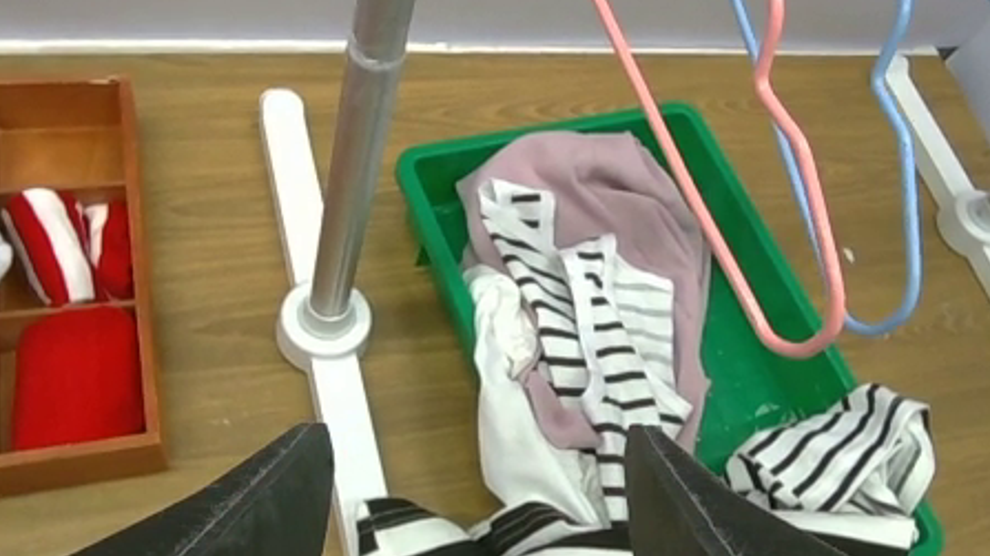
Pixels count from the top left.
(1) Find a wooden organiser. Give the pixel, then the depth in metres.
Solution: x=142, y=304, 0.500 m
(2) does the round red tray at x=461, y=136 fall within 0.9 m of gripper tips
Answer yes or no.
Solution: No round red tray in view, so I can't say.
